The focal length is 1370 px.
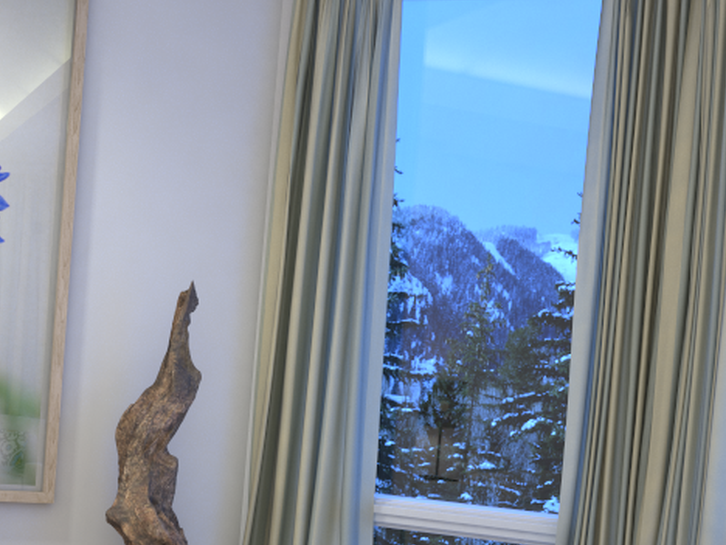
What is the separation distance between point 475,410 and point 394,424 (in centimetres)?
25

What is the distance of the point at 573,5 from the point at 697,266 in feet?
2.84

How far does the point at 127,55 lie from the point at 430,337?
1.17 m

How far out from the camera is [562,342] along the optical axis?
12.7ft

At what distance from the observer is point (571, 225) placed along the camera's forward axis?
12.8 ft

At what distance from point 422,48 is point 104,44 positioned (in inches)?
35.8

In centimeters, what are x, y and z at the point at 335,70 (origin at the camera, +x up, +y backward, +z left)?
(57, -407, 8)

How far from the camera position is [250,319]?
4117mm

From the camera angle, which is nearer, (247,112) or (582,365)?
(582,365)

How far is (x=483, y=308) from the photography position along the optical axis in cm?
397

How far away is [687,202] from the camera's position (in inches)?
143

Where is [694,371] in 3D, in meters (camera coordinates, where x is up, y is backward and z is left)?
(-0.25, -3.51, -0.84)

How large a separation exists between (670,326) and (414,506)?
0.90 metres

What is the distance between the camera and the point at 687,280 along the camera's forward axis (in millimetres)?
3606

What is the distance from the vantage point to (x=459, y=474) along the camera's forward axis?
395 centimetres

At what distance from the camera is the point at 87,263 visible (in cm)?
393

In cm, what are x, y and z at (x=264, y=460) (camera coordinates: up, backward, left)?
(-56, -406, 29)

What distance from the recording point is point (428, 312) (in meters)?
4.03

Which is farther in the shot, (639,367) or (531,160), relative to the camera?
(531,160)

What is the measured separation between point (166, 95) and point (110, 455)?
105 cm
